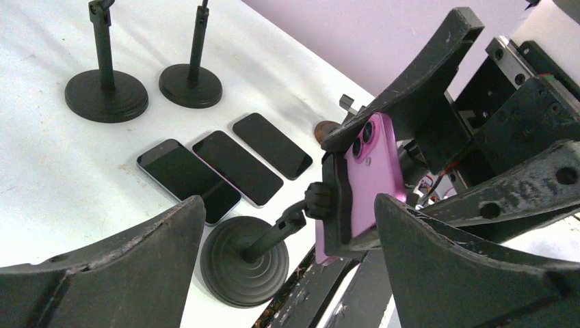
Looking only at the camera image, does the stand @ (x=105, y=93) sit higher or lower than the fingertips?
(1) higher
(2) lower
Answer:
1
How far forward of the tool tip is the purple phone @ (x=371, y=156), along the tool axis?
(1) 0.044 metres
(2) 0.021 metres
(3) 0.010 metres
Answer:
1
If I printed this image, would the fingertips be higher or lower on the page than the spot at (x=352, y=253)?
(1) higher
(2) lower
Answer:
1
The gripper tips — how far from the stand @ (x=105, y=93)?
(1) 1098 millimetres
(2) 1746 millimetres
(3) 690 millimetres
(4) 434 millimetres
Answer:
4
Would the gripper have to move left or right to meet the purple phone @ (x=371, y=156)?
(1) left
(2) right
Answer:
2
